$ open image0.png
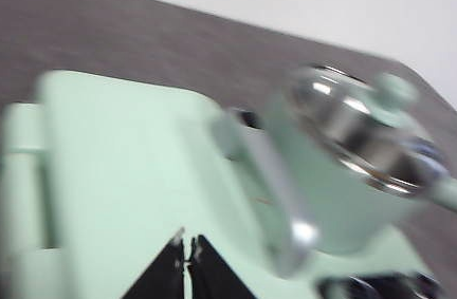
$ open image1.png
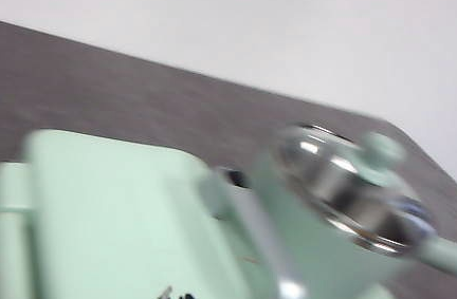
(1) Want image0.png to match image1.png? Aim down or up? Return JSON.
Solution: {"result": "up"}
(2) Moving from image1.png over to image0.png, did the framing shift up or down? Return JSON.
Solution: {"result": "down"}
